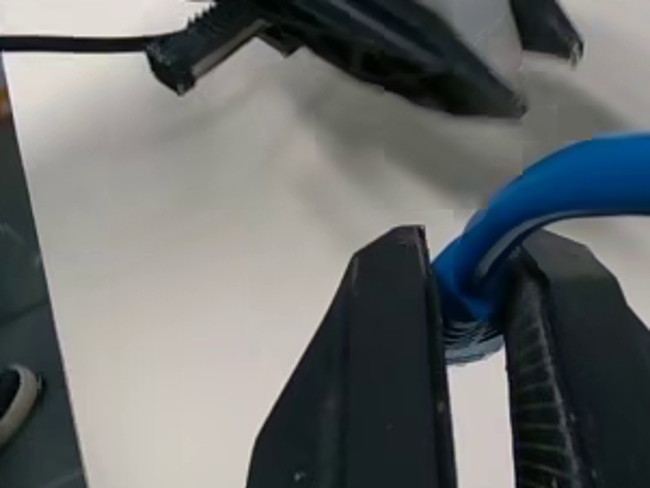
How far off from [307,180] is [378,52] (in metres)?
0.07

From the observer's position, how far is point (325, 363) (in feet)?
0.24

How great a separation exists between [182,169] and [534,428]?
0.23 meters

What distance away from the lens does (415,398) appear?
0.223ft

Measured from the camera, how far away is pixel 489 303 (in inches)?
3.38

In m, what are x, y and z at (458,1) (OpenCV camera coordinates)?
(0.029, -0.053, 0.182)

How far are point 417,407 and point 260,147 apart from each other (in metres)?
0.22

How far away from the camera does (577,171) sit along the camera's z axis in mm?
64

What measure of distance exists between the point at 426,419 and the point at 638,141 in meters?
0.03

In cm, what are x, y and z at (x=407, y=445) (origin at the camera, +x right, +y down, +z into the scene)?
(0.6, 1.5, 6.4)

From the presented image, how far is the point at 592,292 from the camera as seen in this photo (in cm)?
7.7

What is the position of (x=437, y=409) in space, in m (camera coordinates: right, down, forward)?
(0.009, 0.013, 0.068)

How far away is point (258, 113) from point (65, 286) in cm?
8.3

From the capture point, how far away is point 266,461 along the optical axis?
0.223 ft

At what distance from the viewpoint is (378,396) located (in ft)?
0.22

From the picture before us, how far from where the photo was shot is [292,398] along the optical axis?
72mm

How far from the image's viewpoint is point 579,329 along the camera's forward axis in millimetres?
73

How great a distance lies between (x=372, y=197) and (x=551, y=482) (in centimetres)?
17.5
